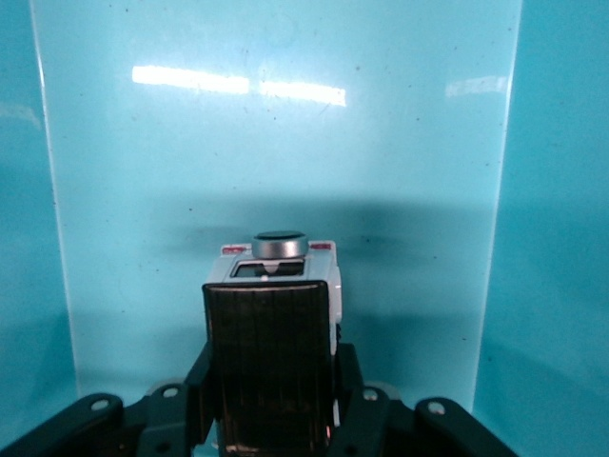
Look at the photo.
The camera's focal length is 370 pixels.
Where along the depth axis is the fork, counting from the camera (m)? I can't find the fork in this picture.
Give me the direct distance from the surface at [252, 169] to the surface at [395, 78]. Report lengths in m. Approximately 0.079 metres.
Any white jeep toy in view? yes
